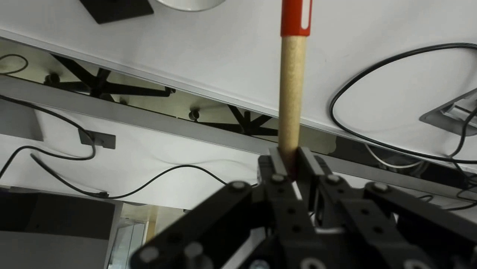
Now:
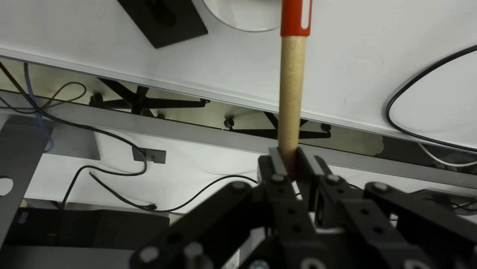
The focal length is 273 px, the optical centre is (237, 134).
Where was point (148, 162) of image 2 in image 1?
[97, 146]
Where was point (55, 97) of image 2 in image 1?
out of view
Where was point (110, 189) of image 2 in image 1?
[53, 174]
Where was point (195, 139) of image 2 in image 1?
[146, 125]
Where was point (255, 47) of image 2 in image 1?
[203, 33]
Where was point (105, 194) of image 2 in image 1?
[48, 178]
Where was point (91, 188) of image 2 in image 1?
[32, 170]
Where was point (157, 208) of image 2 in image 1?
[108, 196]
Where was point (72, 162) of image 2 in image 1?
[9, 141]
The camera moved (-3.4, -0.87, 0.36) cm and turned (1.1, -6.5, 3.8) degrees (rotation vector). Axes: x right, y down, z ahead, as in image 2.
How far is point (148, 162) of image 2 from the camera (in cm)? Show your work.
Match in image 1: (97, 146)
Lens distortion: small
Without the rotation = (97, 146) rotated by (-1.1, 6.5, -3.8) degrees = (135, 158)
Parallax in x = 135 − 148 = -13 px
Pixels from centre = 135 − 237 = -102 px
Depth = (focal length × move right − pixels from centre × move ahead) ÷ parallax = (273 × (-3.4) − (-102) × 0.36) ÷ (-13) = (-928.2 − (-36.72)) ÷ (-13) = -891.48 ÷ (-13) = 68.6 cm
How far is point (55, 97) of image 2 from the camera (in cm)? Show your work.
Match in image 1: out of view, so can't triangulate
Depth ≈ 51.5 cm
